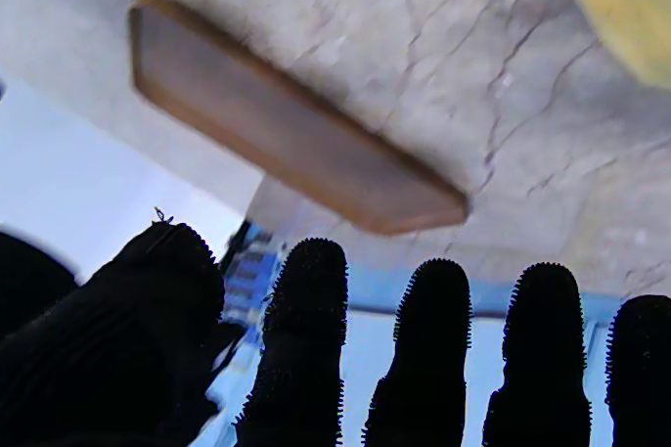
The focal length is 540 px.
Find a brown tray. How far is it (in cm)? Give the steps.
Location: (292, 118)
Opposite edges: (128, 27), (433, 228)
Apparent span = √((433 − 128)² + (228 − 27)²) = 365 px
Real span ≈ 31.1 cm
Depth = focal length × real span ÷ apparent span = 540 × 31.1 ÷ 365 = 46.0 cm
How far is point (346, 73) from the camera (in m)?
0.356
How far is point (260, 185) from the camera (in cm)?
71.0
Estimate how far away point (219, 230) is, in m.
1.189
